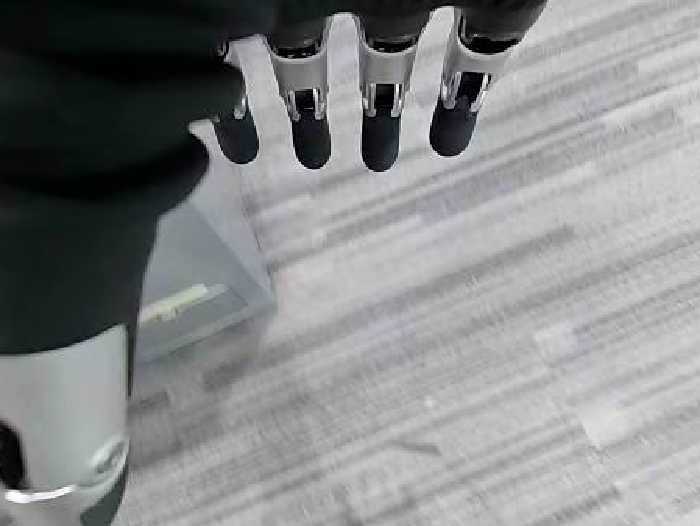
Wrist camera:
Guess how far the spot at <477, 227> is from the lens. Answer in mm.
Approximately 673 mm.
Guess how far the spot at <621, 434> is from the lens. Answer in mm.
Approximately 553 mm.
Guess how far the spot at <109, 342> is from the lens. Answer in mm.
Approximately 75 mm.
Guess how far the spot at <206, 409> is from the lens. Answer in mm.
Approximately 597 mm.
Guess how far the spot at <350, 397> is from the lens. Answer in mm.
Approximately 589 mm.
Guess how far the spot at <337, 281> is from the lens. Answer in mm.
Approximately 655 mm.
